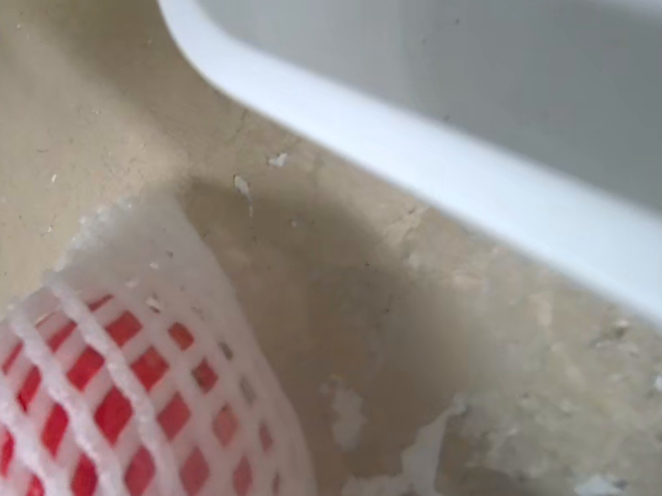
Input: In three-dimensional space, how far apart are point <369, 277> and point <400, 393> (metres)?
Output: 0.025
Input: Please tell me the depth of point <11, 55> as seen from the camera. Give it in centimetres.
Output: 26.4
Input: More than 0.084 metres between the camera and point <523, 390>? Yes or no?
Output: yes
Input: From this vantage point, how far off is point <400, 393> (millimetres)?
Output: 121
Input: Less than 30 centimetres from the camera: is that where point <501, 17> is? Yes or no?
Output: yes
